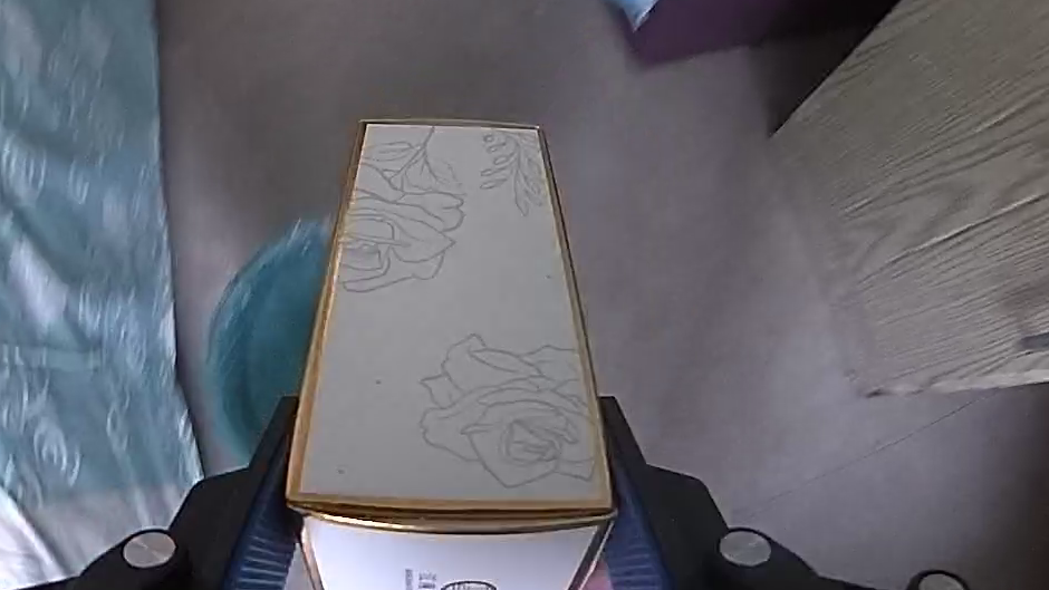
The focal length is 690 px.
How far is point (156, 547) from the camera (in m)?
0.074
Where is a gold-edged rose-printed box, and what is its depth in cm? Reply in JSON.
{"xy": [448, 485], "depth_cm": 9.2}
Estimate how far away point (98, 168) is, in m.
0.575
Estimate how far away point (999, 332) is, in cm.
44.1
